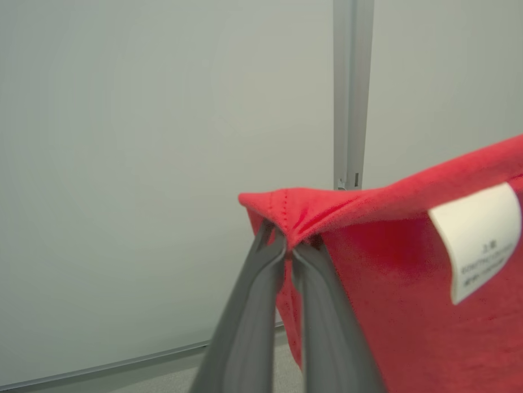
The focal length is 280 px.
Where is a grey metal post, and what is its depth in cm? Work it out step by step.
Location: (352, 84)
Edges: (333, 95), (368, 95)
Apparent span = 368 − 333 = 35 px
Actual span ≈ 7.0 cm
Depth = focal length × actual span ÷ apparent span = 280 × 7.0 ÷ 35 = 56.0 cm
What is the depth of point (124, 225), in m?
0.550
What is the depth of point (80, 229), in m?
0.532
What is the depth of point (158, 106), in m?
0.461
